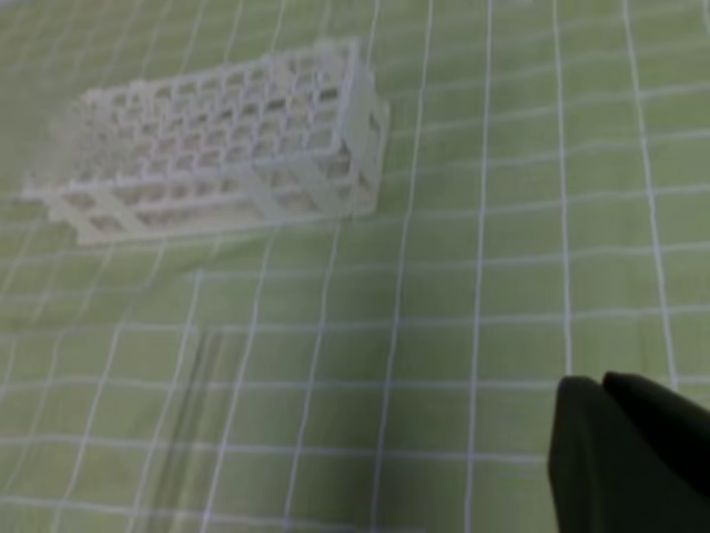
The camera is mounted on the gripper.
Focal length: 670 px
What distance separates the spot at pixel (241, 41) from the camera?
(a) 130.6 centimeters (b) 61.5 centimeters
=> (b)
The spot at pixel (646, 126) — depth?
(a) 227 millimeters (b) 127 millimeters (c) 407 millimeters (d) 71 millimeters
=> (c)
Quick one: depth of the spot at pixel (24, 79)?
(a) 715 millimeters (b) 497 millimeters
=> (a)
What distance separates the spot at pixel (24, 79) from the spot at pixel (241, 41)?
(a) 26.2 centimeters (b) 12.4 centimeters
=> (a)
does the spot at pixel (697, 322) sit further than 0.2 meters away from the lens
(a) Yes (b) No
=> (a)
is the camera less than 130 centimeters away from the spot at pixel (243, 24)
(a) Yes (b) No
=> (a)
